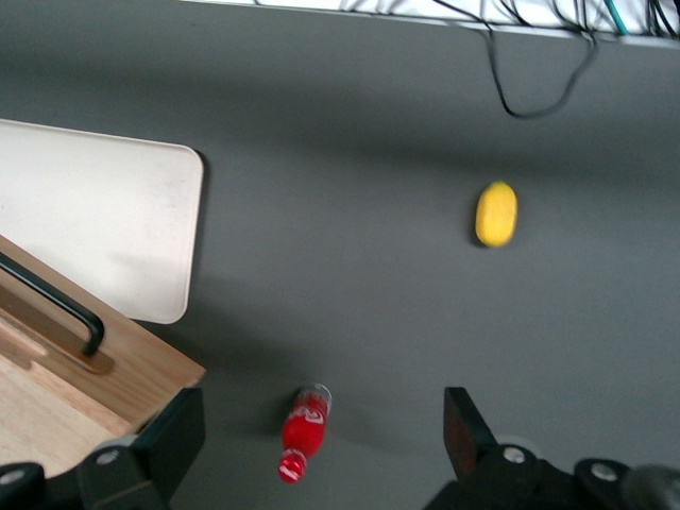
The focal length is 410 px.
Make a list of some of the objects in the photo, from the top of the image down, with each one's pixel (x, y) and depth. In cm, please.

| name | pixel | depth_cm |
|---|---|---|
| yellow lemon | [497, 204] | 54.3 |
| white tray | [117, 217] | 61.9 |
| red bottle | [303, 429] | 49.9 |

